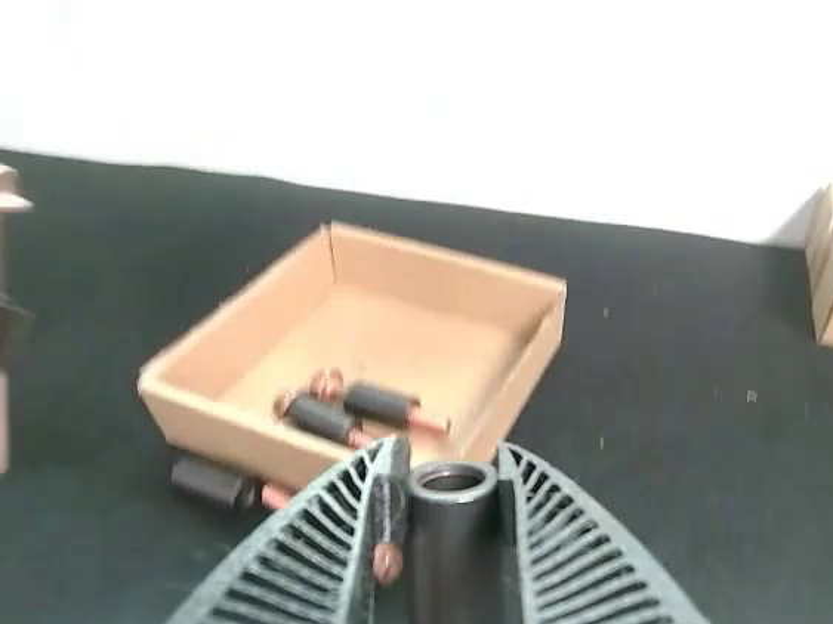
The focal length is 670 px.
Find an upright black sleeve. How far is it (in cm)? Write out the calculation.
Pixel: (452, 553)
Endpoints: (409, 567), (500, 567)
Size in the image = 500 - 409 = 91 px
Real size ~ 1.8 cm
Distance from the camera = focal length * real size / size in the image = 670 * 1.8 / 91 = 13.3 cm
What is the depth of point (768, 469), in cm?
33.0
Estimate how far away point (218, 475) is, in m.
0.32
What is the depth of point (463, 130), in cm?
50.3
